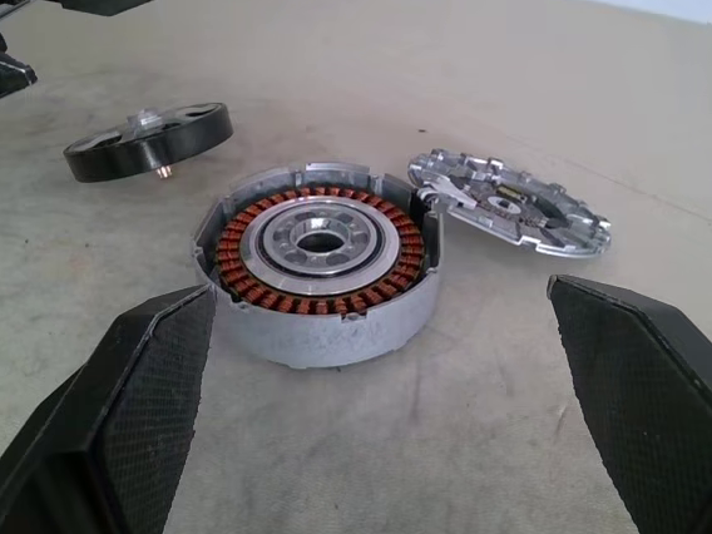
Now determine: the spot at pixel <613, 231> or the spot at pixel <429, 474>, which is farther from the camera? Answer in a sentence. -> That's the spot at pixel <613, 231>.
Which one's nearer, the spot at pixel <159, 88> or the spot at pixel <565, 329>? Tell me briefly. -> The spot at pixel <565, 329>, it seems.
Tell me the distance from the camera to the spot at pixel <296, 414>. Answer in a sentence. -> The depth is 15.8 cm.
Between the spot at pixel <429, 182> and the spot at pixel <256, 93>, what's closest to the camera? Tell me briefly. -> Going with the spot at pixel <429, 182>.
